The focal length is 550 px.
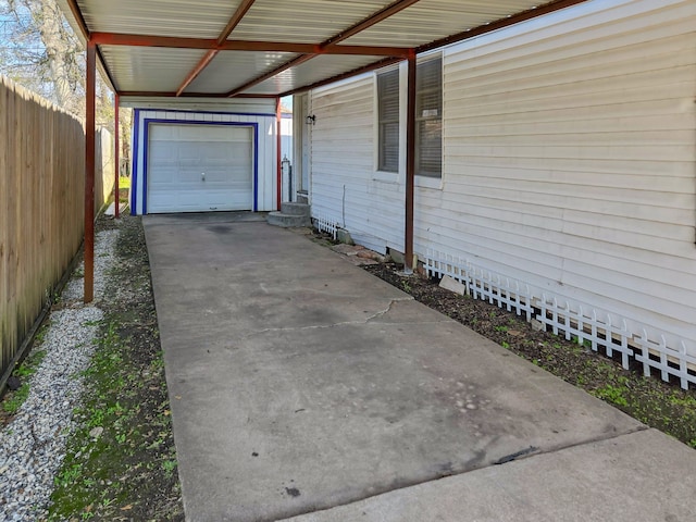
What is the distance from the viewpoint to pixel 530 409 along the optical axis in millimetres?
3354

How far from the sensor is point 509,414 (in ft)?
10.7

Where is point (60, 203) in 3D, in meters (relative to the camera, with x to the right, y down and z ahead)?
(-3.08, -0.61, 5.86)

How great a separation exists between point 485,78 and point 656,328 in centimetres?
304

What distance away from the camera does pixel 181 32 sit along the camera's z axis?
5629 mm

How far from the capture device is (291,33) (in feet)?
18.9

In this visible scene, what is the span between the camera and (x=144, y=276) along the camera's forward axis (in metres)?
6.82

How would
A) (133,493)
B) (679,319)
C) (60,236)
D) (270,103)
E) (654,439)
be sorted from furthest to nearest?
(270,103) → (60,236) → (679,319) → (654,439) → (133,493)

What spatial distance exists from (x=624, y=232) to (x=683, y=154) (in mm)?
717

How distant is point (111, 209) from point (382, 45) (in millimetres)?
9776

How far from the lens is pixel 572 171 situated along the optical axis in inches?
181

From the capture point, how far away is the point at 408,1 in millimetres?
4570

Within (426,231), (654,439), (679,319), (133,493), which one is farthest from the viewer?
(426,231)

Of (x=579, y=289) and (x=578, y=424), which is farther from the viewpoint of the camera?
(x=579, y=289)

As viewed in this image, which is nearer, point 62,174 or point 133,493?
point 133,493

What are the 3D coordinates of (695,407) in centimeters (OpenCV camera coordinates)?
(219, 92, 345)

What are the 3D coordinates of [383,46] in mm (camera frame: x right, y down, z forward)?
(415, -2520, 6430)

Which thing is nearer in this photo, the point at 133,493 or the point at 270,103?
the point at 133,493

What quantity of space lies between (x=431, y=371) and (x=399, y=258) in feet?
12.7

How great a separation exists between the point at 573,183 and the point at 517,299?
1.25 meters

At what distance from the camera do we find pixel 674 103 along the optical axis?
3691mm

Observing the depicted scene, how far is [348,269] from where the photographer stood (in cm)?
734

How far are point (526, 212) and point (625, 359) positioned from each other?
5.50ft
